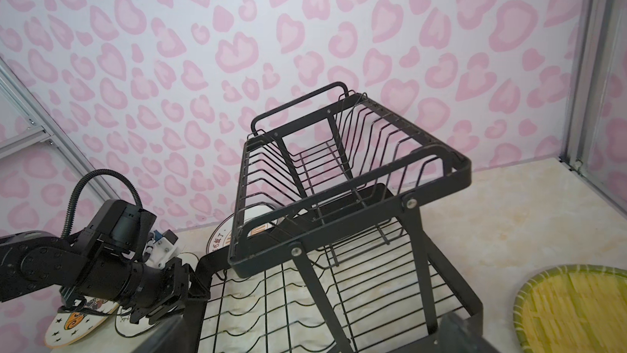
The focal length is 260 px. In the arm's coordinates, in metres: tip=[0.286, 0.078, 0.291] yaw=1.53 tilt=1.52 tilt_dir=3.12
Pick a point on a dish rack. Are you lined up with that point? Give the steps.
Dish rack: pixel (354, 278)
Spot straight below the gripper: below the picture
Gap right in the picture ≈ -0.018 m
Gap up in the picture ≈ 0.241 m
Picture right, in the arm's axes = (cos(yaw), sin(yaw)) = (cos(1.53), sin(1.53)) = (0.041, 0.999)
Picture up, in the arm's axes = (-sin(yaw), cos(yaw)) = (-0.999, 0.041)
Move = gap right · picture right + gap up · picture up = -0.018 · (0.041, 0.999) + 0.241 · (-0.999, 0.041) = (-0.241, -0.008) m
Target = tip + move = (0.286, 0.078) + (-0.241, -0.008) = (0.045, 0.070) m
Distance to move = √((-0.241)² + (-0.008)²) = 0.241 m
Lined up (within 0.02 m)? 0.241 ≥ 0.02, so no
